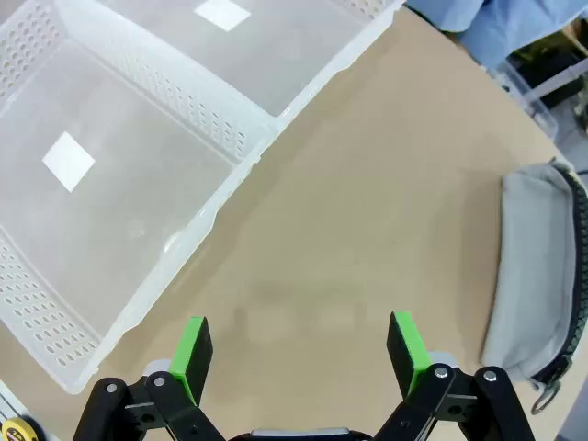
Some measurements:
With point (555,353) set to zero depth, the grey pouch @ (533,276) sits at 5.1 centimetres.
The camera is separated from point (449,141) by 30.4 centimetres.
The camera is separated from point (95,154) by 24.8 centimetres.
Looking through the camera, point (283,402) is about 24.6 centimetres away.
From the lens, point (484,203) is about 30.1 centimetres away.
